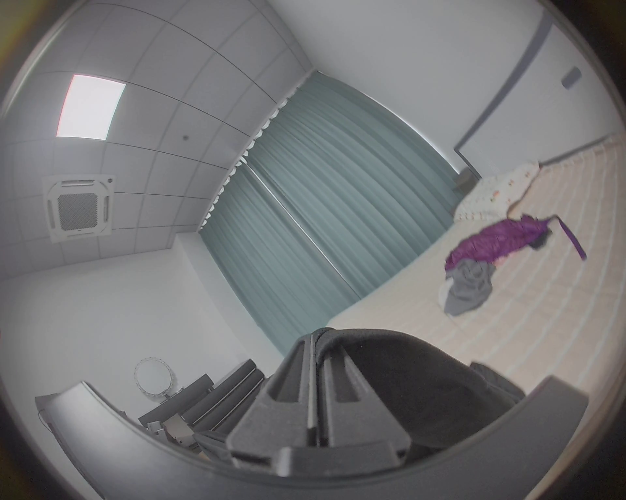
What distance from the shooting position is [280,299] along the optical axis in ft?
7.570

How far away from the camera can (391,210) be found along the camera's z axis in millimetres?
1630

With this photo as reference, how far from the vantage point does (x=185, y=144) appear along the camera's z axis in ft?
4.858

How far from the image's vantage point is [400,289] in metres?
1.043

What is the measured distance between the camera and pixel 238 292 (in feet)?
8.621

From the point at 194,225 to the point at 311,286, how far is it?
2.401 m

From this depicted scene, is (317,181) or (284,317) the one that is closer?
(317,181)

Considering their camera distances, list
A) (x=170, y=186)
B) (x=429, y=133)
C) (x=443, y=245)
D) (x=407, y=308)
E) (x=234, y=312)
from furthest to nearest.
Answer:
1. (x=234, y=312)
2. (x=170, y=186)
3. (x=429, y=133)
4. (x=443, y=245)
5. (x=407, y=308)

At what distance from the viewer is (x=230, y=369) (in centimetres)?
200.1

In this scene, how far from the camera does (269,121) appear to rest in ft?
6.564

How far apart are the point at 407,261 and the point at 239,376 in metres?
2.501

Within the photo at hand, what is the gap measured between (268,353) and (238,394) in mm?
796

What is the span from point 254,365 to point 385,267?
2206 mm

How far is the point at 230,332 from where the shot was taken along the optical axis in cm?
218.1

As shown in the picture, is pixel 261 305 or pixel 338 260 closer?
pixel 338 260

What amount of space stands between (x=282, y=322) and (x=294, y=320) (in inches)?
8.91

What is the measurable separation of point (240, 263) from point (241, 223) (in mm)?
623

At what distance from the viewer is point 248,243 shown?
2.394 meters

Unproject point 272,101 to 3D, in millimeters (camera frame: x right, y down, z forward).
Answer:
(-543, -2011, 1783)

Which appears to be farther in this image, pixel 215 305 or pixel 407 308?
pixel 215 305

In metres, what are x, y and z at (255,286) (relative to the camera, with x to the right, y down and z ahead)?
(-0.866, 0.553, 2.457)

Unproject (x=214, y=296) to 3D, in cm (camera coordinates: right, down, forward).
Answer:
(-151.6, 70.6, 232.6)

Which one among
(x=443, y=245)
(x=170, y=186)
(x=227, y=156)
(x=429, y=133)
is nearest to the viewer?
(x=443, y=245)
